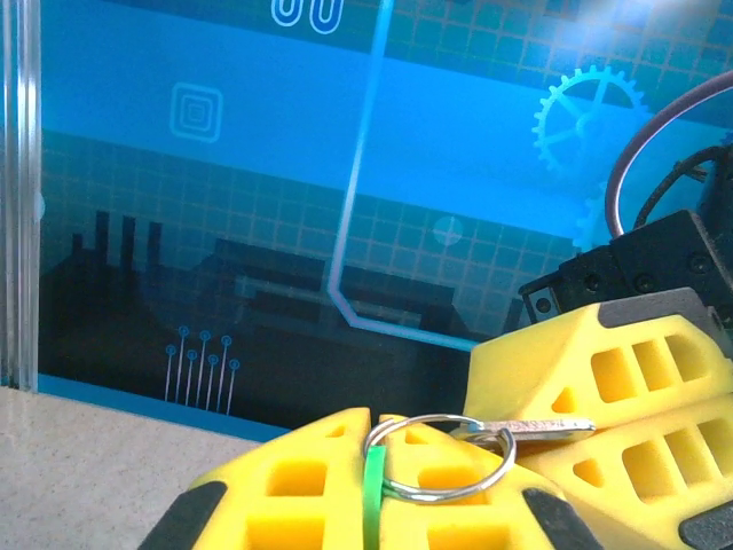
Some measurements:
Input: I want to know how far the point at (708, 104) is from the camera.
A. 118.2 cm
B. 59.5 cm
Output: B
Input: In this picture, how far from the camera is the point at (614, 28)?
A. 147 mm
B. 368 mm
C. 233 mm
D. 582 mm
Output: D
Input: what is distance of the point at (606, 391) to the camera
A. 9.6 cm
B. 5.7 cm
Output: A
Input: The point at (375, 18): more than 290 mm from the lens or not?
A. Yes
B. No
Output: A
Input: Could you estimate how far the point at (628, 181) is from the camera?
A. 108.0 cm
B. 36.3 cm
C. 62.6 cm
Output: C
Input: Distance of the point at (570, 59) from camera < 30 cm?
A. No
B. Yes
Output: A
